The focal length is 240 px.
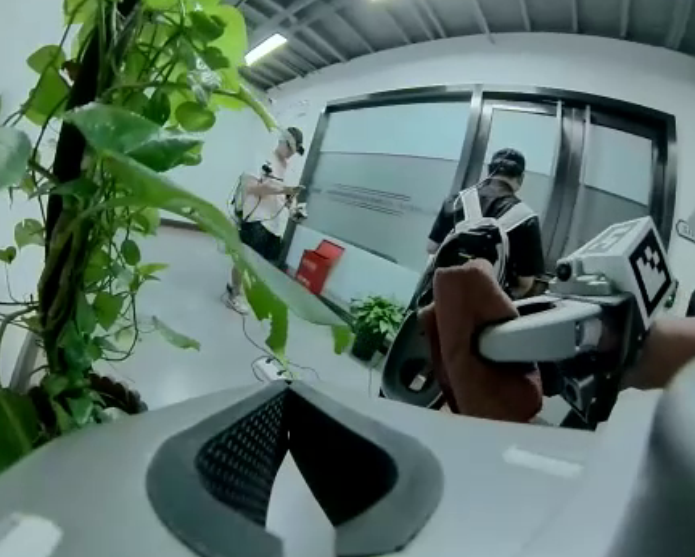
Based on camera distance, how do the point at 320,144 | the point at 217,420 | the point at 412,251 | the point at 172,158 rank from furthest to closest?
the point at 320,144 → the point at 412,251 → the point at 172,158 → the point at 217,420

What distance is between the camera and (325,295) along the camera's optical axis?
3.033 m

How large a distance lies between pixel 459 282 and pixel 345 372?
71.55 inches

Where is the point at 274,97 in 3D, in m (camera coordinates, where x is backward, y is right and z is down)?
(-3.956, -1.300, -3.635)

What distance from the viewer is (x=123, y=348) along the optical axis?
16.43 inches

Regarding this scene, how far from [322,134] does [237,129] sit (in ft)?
6.162

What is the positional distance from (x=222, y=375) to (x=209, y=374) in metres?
0.078

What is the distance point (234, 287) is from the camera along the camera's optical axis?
7.213 feet

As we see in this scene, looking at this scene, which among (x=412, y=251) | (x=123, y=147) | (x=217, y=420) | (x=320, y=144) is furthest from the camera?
(x=320, y=144)

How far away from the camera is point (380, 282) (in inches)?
102.88

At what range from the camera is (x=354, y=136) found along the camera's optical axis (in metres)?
2.881

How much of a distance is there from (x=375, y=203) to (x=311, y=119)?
6.243 ft

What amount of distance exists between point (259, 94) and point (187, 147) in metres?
5.402

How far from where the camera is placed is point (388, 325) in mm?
1916

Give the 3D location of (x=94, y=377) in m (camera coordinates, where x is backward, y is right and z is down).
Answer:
(-0.442, -0.712, 0.314)

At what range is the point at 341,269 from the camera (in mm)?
2916

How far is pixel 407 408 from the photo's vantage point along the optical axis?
7.5 cm

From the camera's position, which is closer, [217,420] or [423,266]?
[217,420]

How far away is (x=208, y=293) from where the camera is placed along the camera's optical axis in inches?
81.44

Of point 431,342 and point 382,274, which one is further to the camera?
point 382,274

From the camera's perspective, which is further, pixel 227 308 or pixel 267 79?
pixel 267 79

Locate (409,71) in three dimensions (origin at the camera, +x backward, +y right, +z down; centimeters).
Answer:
(-234.6, 85.1, -237.7)

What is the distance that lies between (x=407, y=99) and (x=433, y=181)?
106.3 cm
